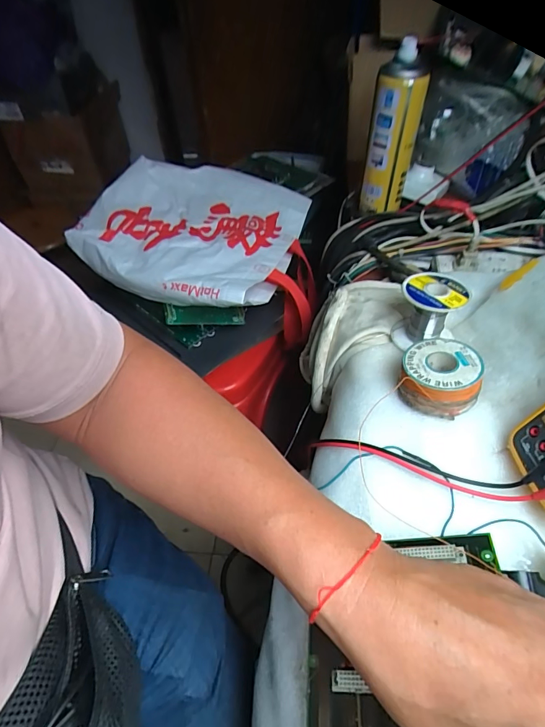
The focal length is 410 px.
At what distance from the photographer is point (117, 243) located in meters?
0.616

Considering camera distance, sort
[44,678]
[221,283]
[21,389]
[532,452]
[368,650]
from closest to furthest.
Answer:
[368,650], [21,389], [44,678], [532,452], [221,283]

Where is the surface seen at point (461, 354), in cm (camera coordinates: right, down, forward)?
(17.3, -0.8, 37.3)

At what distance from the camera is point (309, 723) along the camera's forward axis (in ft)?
0.836

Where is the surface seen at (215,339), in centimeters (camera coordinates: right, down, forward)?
(-9.5, -4.1, 67.5)

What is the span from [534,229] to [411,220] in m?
0.150

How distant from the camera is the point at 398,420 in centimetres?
37.3

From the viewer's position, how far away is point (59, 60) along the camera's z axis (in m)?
1.089

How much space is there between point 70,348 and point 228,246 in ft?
1.431

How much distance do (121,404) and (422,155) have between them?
61.8 centimetres

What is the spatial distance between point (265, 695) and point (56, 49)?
1.411 metres

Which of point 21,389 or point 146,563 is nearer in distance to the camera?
point 21,389

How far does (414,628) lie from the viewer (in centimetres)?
18.4

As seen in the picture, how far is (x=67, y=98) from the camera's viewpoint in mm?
1163

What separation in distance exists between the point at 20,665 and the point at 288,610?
0.592 ft

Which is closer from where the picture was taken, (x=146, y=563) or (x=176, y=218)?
(x=146, y=563)

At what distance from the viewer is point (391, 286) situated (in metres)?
0.501

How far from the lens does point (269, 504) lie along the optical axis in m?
0.225

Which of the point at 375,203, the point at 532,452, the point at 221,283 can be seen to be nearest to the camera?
the point at 532,452

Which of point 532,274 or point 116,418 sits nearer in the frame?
point 116,418

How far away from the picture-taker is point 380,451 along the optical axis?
353mm

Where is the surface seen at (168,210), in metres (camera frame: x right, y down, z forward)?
(-0.180, -0.263, 0.703)

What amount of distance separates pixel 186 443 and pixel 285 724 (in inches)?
7.98
